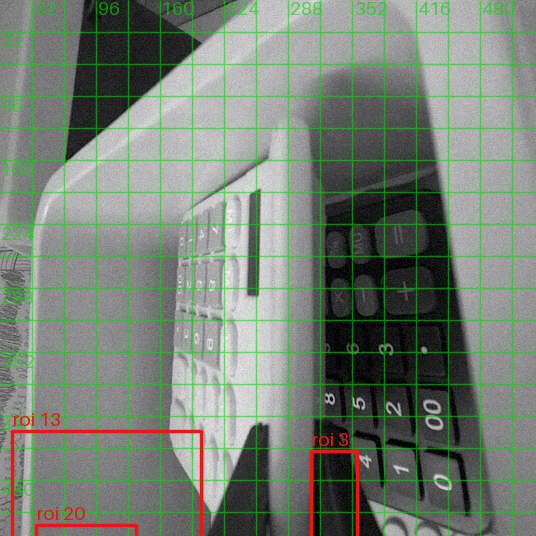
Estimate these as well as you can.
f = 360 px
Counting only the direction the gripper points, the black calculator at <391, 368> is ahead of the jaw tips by 5.0 centimeters.
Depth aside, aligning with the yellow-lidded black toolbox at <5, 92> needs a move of 15.3 centimeters to the left and 6.8 centimeters up.
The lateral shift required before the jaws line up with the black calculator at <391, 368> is 4.2 centimeters to the right.
